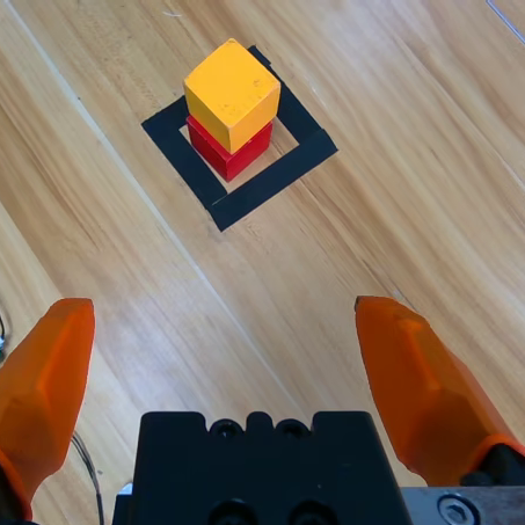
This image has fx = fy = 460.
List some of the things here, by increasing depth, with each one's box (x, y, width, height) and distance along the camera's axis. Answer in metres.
- yellow cube: [184, 39, 96, 114]; 0.250 m
- red cube: [187, 115, 85, 66]; 0.297 m
- black square tape outline: [141, 46, 196, 186]; 0.325 m

